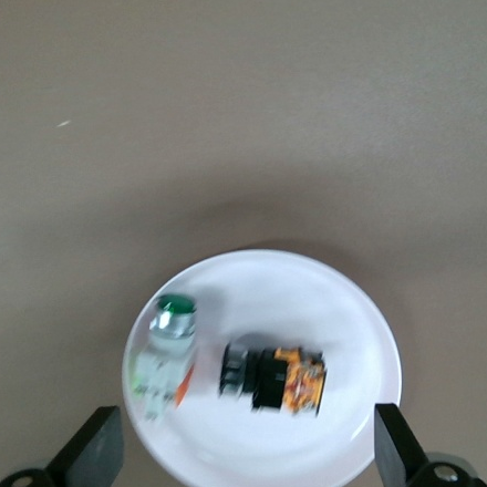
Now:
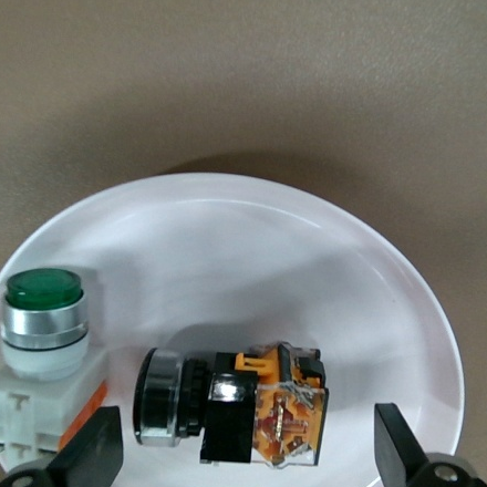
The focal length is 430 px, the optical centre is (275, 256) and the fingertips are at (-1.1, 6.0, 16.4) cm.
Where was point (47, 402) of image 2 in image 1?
[174, 366]
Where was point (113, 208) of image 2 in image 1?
[214, 264]
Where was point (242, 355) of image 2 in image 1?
[280, 349]
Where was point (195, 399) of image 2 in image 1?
[253, 371]
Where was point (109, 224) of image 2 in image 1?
[210, 272]
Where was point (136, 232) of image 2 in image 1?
[224, 277]
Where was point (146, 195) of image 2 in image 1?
[233, 259]
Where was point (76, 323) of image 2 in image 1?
[191, 325]
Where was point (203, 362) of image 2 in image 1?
[256, 353]
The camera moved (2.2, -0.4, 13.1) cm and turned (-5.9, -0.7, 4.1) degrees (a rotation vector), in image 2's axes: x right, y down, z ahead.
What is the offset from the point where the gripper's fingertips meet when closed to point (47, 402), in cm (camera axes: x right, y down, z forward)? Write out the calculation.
In image 1: (174, 366)
Lens distortion: small
Corrected for the turn = (174, 366) rotated by (5.9, 0.7, -4.1) degrees = (188, 326)
Parallax in x = 188 − 47 = 141 px
Pixels from centre = 188 − 275 = -87 px
Depth = (focal length × move right − pixels from centre × move ahead) ÷ parallax = (430 × 2.2 − (-87) × 13.1) ÷ 141 = (946 − (-1139.7)) ÷ 141 = 2085.7 ÷ 141 = 14.8 cm
Right of the camera ≈ -8.0 cm
Down from the camera ≈ 5.1 cm
From the fingertips = (right, down, depth) − fingertips = (-8.0, 5.1, 14.8) − (-1.1, 6.0, 16.4) = (-6.9, -0.9, -1.6) cm
Between the fingers? no
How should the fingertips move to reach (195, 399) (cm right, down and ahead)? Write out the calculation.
In image 1: (253, 371)
Lens distortion: small
Corrected for the turn = (253, 371) rotated by (5.9, 0.7, -4.1) degrees = (265, 326)
Parallax in y = 326 − 399 = -73 px
Pixels from centre = 326 − 256 = 70 px
Depth = (focal length × move down − pixels from centre × move ahead) ÷ parallax = (430 × (-0.4) − 70 × 13.1) ÷ (-73) = (-172 − 917) ÷ (-73) = -1089 ÷ (-73) = 14.9 cm
Right of the camera = (x − centre x) × depth ÷ focal length = (195 − 275) × 14.9 ÷ 430 = -2.8 cm
Down from the camera = (y − centre y) × depth ÷ focal length = (399 − 256) × 14.9 ÷ 430 = 5.0 cm
From the fingertips = (right, down, depth) − fingertips = (-2.8, 5.0, 14.9) − (-1.1, 6.0, 16.4) = (-1.7, -1.0, -1.5) cm
Between the fingers? maybe
